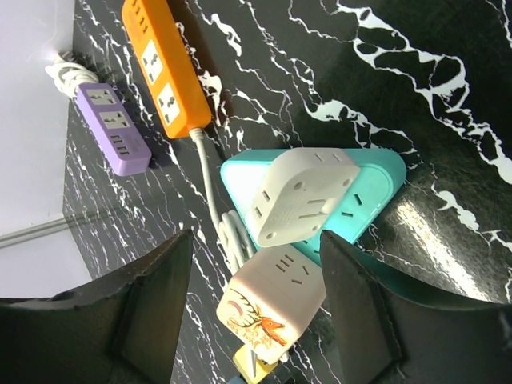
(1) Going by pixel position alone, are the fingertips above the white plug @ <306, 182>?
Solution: No.
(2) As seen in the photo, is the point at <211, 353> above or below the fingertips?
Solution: Below.
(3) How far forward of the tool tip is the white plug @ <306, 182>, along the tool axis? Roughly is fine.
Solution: 27 mm.
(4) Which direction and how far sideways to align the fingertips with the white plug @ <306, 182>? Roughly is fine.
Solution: Right by 26 mm.
